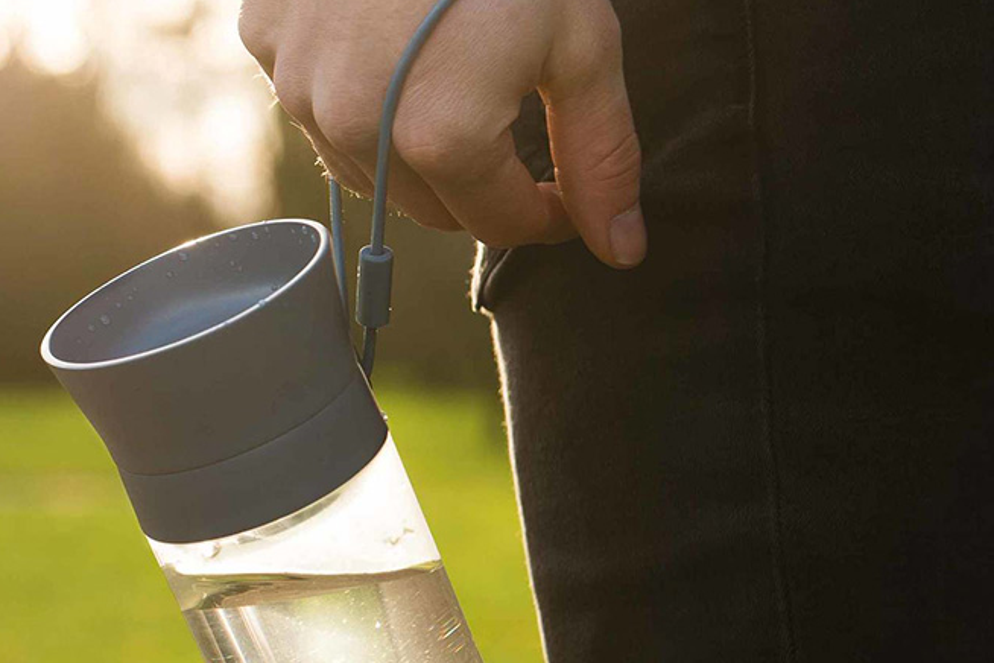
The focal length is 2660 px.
Is the width of the gray bottle lid above 3.4 cm?
Answer: Yes
How far away from the viewer does the water bottle at pixel (330, 637) sit? Give it in centimetres. Reply in plain English.
Answer: The photo places the water bottle at pixel (330, 637) at a depth of 64.8 cm.
